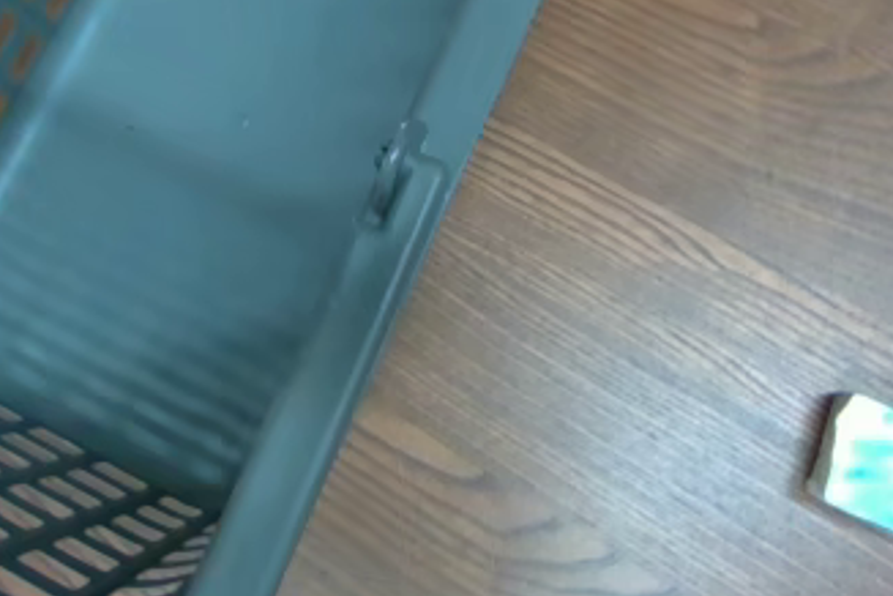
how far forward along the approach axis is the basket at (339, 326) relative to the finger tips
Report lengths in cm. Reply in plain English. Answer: The gripper's remaining advance to be level with the basket at (339, 326) is 8.2 cm.
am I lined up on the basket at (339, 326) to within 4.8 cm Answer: yes
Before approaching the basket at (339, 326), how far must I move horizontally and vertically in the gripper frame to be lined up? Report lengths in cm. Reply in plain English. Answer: The in-plane displacement from the gripper axis to the basket at (339, 326) amounts to 1.1 cm left and 3.4 cm down.
